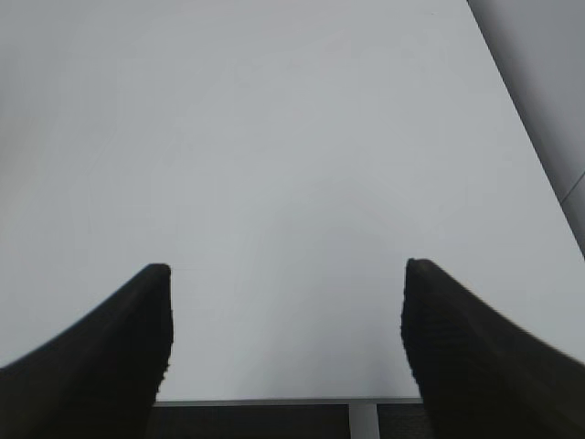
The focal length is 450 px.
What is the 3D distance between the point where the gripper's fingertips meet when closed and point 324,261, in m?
0.271

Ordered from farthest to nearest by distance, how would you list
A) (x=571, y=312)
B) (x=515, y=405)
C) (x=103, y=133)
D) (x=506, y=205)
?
(x=103, y=133) > (x=506, y=205) > (x=571, y=312) > (x=515, y=405)

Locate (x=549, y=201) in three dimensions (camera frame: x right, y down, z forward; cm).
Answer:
(24.1, -0.1, 42.8)

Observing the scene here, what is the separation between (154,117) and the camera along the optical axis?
19.49 inches

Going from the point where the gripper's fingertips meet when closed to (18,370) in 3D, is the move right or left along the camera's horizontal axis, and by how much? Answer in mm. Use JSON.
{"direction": "left", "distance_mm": 43}

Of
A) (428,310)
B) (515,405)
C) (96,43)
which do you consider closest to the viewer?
(515,405)

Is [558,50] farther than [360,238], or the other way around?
[558,50]

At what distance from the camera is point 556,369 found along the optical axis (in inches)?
2.81

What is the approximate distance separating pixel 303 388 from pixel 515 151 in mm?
321

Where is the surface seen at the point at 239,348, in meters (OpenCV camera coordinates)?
(-0.042, 0.112, 0.346)

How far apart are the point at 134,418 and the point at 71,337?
0.024 metres

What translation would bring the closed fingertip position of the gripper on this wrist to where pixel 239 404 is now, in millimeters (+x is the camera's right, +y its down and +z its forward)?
(-40, 123, 211)

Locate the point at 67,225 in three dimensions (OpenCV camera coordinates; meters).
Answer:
(-0.208, 0.021, 0.413)

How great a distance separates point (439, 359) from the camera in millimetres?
98

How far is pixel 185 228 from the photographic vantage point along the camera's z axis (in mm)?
410

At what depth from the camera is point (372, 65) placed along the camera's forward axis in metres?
0.548

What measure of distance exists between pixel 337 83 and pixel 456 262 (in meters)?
0.253

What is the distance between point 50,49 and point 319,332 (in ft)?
1.612

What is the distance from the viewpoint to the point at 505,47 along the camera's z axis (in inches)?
23.16

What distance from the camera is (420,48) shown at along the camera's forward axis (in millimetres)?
568

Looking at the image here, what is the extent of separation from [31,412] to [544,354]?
3.12 inches

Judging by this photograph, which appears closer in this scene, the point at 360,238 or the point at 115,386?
the point at 115,386

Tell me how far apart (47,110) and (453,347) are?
1.753 ft

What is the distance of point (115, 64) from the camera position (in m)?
0.549

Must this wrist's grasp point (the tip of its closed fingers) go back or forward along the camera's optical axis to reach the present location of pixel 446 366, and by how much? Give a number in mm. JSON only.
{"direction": "back", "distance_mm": 27}

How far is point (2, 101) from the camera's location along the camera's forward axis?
1.693ft

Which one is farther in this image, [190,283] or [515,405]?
[190,283]
